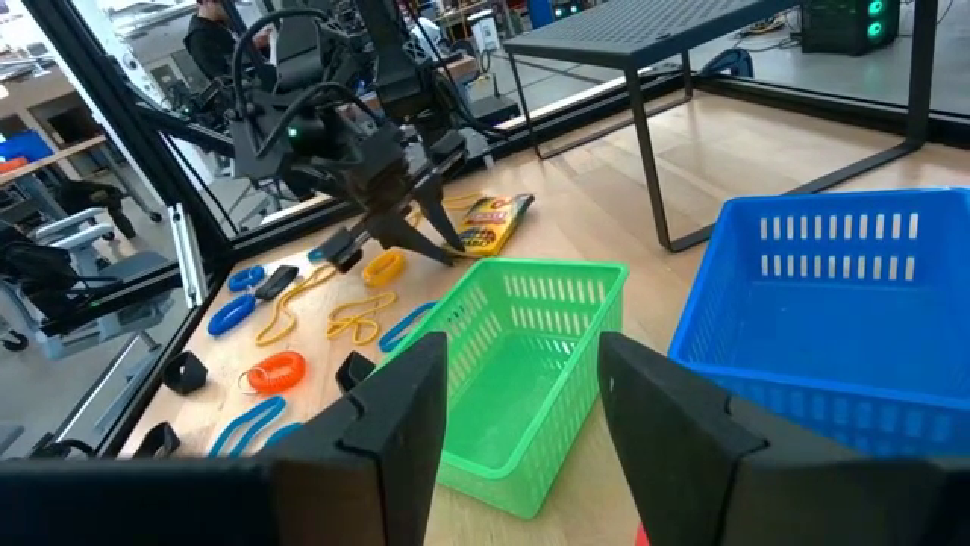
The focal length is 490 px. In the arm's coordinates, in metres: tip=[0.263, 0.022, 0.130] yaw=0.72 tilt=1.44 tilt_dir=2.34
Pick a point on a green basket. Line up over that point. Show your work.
Green basket: pixel (523, 316)
Going straight down, the gripper lands: below the picture
Offset right in the picture: about -0.026 m
Offset up in the picture: about 0.207 m
Picture right, in the arm's axes = (cos(yaw), sin(yaw)) = (cos(0.72), sin(0.72)) = (0.752, 0.659)
Picture up, in the arm's axes = (-sin(yaw), cos(yaw)) = (-0.659, 0.752)
Move = offset right * picture right + offset up * picture up = -0.026 * (0.752, 0.659) + 0.207 * (-0.659, 0.752) = (-0.156, 0.139) m
New position = tip + move = (0.263, 0.022) + (-0.156, 0.139) = (0.107, 0.161) m
Length of the move = sqrt((-0.156)^2 + 0.139^2) = 0.209 m
Lined up before moving (within 0.02 m)? 0.209 >= 0.02, so no
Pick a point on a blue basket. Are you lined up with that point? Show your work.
Blue basket: pixel (823, 328)
Going straight down, the gripper lands: below the picture
Offset right in the picture: about 0.142 m
Offset up in the picture: about 0.140 m
Picture right, in the arm's axes = (cos(yaw), sin(yaw)) = (cos(0.72), sin(0.72)) = (0.752, 0.659)
Picture up, in the arm's axes = (-sin(yaw), cos(yaw)) = (-0.659, 0.752)
Move = offset right * picture right + offset up * picture up = 0.142 * (0.752, 0.659) + 0.140 * (-0.659, 0.752) = (0.015, 0.199) m
New position = tip + move = (0.263, 0.022) + (0.015, 0.199) = (0.278, 0.221) m
Length of the move = sqrt(0.015^2 + 0.199^2) = 0.200 m
Lined up (within 0.02 m)? 0.200 >= 0.02, so no
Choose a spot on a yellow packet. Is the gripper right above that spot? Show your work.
Yellow packet: pixel (493, 217)
Going straight down, the gripper lands: below the picture
Offset right in the picture: about -0.044 m
Offset up in the picture: about 0.407 m
Picture right, in the arm's axes = (cos(yaw), sin(yaw)) = (cos(0.72), sin(0.72)) = (0.752, 0.659)
Picture up, in the arm's axes = (-sin(yaw), cos(yaw)) = (-0.659, 0.752)
Move = offset right * picture right + offset up * picture up = -0.044 * (0.752, 0.659) + 0.407 * (-0.659, 0.752) = (-0.301, 0.277) m
New position = tip + move = (0.263, 0.022) + (-0.301, 0.277) = (-0.038, 0.299) m
Length of the move = sqrt((-0.301)^2 + 0.277^2) = 0.409 m
Lined up (within 0.02 m)? 0.409 >= 0.02, so no
